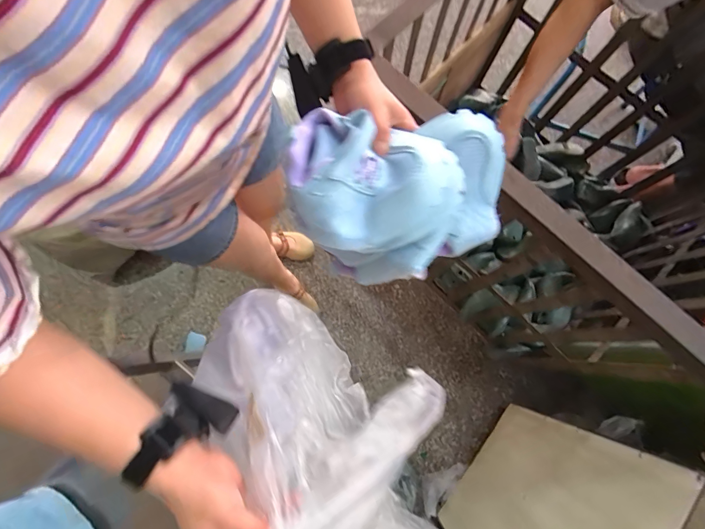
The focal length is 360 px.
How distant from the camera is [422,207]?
33.8 centimetres

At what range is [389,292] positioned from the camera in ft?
4.084

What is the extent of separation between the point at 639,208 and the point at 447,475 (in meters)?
0.941

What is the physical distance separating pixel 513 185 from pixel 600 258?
0.147 meters

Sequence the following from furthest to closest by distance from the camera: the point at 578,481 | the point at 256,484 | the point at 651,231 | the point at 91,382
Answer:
the point at 651,231 → the point at 578,481 → the point at 256,484 → the point at 91,382

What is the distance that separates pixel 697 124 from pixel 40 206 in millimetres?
1195

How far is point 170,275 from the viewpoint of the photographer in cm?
124.7

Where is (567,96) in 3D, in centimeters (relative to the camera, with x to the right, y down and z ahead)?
(64.1, -49.9, 109.3)

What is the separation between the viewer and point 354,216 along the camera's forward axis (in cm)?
33.6

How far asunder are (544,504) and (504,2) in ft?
3.757

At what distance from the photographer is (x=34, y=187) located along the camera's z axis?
0.201 meters

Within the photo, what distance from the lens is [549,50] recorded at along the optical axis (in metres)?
0.731

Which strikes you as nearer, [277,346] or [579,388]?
[277,346]

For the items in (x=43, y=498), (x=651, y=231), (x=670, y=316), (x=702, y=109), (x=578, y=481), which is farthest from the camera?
(x=651, y=231)

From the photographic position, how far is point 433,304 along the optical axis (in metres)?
1.236

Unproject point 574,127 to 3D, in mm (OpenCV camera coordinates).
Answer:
(703, -431, 1159)

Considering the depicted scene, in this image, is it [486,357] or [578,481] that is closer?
[578,481]

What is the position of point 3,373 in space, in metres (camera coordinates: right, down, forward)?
(-0.263, 0.083, 0.270)

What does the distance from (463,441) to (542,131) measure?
3.407ft

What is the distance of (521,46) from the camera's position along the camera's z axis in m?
1.411

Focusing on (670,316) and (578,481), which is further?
(578,481)

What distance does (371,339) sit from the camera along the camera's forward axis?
121.1cm

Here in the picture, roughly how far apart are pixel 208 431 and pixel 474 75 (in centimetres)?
120.9
